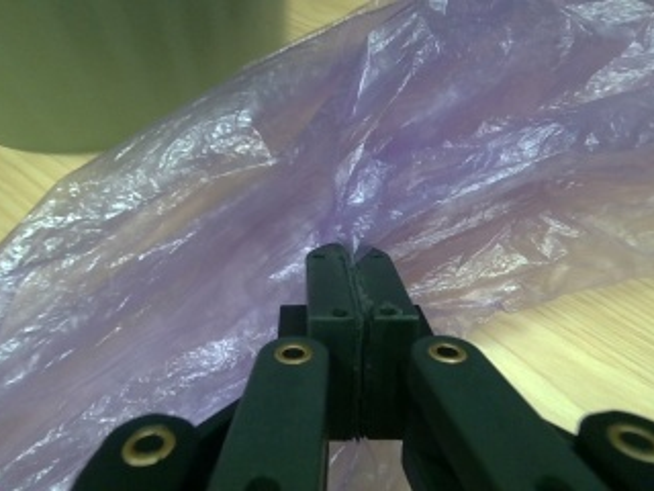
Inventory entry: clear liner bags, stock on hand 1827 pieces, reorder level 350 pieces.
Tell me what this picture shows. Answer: The picture shows a black two-fingered gripper closed on crinkled, translucent purple plastic, with a green object behind it.
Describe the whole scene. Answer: A thin, shiny, purple-tinted plastic bag stretches across a light wood-grain surface. A black gripper with brass-coloured rings at its joints reaches in from the bottom and has its jaws closed on the plastic. Part of a smooth green object is visible in the upper left corner.
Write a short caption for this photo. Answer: A black robotic gripper pinches a sheer purple plastic bag on a wooden surface.
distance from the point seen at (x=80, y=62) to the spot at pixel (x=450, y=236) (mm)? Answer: 126 millimeters
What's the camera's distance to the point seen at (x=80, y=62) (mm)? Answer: 136 millimeters
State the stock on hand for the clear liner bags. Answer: The stock on hand is 1827 pieces.
